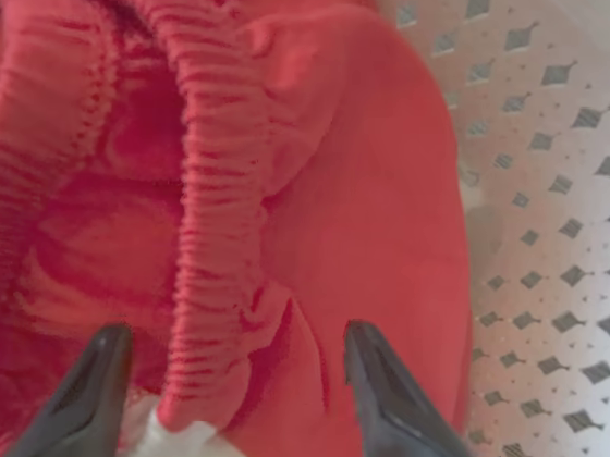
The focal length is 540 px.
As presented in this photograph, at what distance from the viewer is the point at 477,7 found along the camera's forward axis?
0.132 meters

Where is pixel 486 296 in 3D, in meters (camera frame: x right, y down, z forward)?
(0.052, 0.020, 0.158)

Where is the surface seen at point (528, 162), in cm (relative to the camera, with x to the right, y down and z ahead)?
(5.8, -1.7, 14.7)

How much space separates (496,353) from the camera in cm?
15.2

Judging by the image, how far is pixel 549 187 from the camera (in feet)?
0.474

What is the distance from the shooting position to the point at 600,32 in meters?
0.119

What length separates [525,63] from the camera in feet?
0.439

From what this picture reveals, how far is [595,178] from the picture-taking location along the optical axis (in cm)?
13.4

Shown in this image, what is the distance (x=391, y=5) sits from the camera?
0.145m

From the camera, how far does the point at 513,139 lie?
0.147 meters

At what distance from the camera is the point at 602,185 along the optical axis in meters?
0.133
